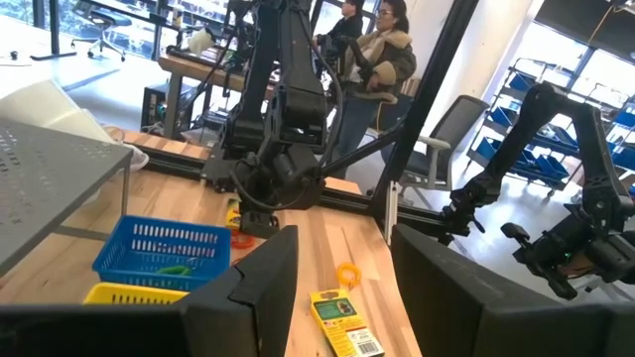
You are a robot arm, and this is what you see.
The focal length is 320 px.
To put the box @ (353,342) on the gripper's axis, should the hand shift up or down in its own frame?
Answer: Move down.
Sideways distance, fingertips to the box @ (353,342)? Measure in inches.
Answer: 1.4 in right, roughly.
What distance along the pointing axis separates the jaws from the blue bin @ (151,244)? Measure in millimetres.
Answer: Estimated 312 mm.
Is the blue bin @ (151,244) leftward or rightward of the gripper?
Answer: Left, judging by the image.
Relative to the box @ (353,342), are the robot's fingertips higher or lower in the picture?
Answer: In the picture, the robot's fingertips appear higher than the box @ (353,342).
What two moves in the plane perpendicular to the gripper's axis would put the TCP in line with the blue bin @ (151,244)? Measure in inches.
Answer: Move 10.2 in left and 7.5 in down.
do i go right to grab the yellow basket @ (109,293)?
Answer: No.
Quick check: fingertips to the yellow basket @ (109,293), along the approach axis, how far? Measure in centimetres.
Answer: Estimated 18.5 cm.
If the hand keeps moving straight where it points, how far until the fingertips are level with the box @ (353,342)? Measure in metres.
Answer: The box @ (353,342) is 0.239 m ahead.
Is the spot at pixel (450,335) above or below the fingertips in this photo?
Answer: The spot at pixel (450,335) appears below the fingertips in the photo.
